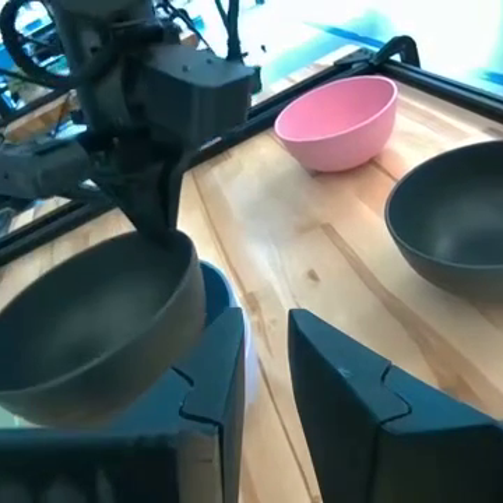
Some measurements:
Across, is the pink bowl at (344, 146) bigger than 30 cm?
no
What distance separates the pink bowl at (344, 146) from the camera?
51.2 cm
